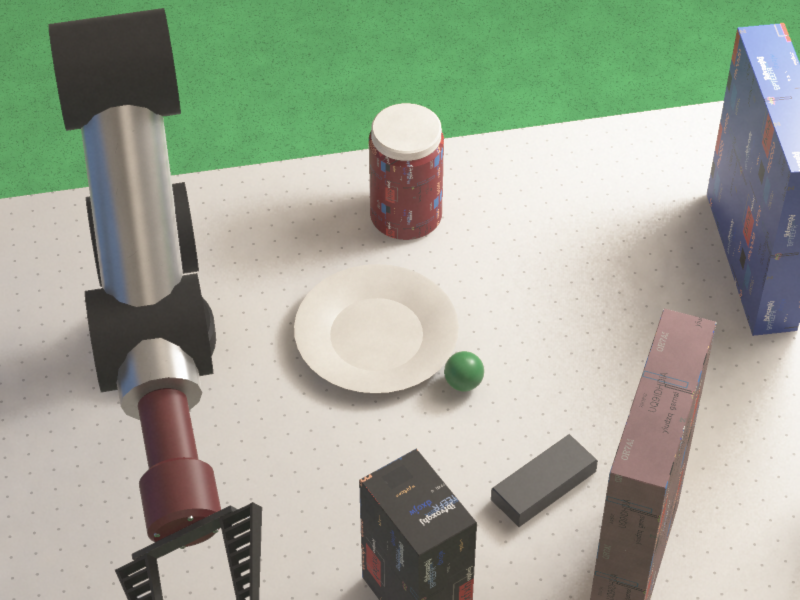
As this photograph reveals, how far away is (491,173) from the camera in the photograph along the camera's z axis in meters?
2.175

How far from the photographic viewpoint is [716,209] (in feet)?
6.937

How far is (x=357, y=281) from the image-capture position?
205.5 cm

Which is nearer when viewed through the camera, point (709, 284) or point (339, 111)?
point (709, 284)

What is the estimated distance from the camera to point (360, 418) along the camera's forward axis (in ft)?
6.402

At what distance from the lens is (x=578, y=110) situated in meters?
3.520

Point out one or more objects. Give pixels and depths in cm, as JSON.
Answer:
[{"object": "box", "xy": [415, 534], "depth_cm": 165.7}, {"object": "plate", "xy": [376, 328], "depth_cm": 202.3}]

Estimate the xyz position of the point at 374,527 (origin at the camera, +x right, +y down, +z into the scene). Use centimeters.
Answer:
(-2.4, 21.1, 171.9)

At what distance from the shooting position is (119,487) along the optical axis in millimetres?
1897

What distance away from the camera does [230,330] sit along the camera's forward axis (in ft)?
6.649

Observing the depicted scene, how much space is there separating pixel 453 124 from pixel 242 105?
1.326 ft

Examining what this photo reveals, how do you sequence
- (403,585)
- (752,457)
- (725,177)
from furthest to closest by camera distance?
1. (725,177)
2. (752,457)
3. (403,585)

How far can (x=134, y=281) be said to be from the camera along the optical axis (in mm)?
1605

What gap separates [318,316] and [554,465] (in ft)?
1.052

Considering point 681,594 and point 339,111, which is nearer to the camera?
point 681,594

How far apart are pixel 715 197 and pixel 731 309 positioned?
0.145 m

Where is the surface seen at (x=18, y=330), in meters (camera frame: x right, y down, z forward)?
(-0.417, 0.033, 2.027)

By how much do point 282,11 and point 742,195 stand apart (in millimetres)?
1860
